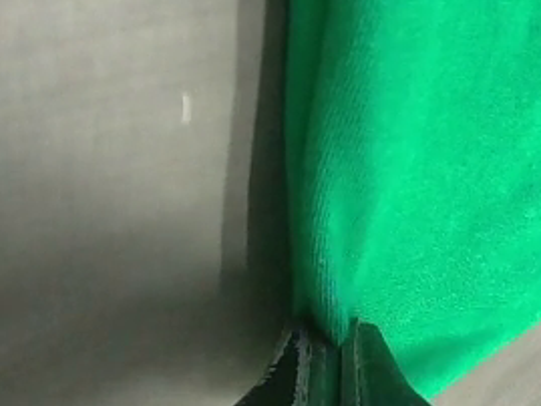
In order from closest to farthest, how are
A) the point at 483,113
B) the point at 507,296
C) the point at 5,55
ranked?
1. the point at 5,55
2. the point at 483,113
3. the point at 507,296

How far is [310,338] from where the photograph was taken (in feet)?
0.414

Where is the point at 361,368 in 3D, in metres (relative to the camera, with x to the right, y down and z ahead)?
(0.013, 0.023, 0.109)

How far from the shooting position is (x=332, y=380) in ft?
0.349

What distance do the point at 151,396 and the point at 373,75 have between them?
0.210 feet

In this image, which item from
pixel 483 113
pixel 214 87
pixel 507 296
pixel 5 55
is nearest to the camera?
pixel 5 55

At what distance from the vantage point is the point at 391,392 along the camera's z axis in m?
0.099

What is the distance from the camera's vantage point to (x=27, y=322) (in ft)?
0.354

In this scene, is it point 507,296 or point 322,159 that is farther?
point 507,296

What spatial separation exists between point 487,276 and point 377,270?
47mm

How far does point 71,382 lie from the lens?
117 mm

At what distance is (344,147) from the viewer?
13.3 centimetres

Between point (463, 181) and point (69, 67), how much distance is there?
9.8 centimetres

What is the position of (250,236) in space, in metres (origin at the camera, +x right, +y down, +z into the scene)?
(-0.003, 0.006, 0.134)

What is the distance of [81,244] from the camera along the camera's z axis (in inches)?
4.31

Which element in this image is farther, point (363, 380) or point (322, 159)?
point (322, 159)

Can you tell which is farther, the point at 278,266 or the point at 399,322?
the point at 399,322

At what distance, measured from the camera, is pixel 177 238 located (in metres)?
0.122

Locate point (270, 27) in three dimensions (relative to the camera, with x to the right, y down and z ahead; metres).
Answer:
(0.000, -0.026, 0.120)

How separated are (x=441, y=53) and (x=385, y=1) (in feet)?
0.087

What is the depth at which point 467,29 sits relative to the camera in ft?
0.499

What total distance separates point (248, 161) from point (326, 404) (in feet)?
0.145

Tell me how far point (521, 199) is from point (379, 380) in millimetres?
101
